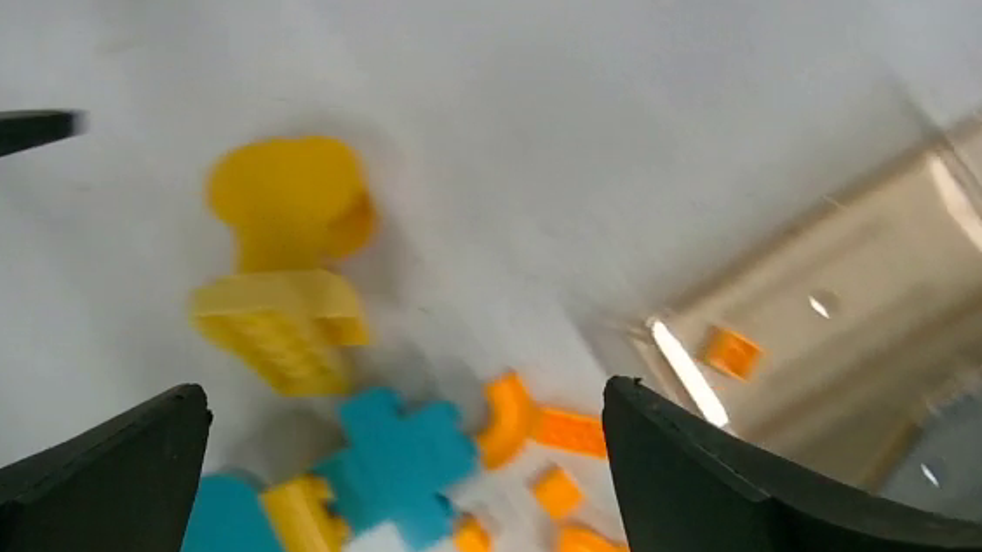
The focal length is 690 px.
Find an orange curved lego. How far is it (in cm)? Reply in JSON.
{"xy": [500, 441], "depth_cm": 28.4}
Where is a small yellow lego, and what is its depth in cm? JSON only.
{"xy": [310, 533], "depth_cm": 24.1}
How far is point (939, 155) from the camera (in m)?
0.273
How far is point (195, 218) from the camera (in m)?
0.303
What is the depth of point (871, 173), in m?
0.276
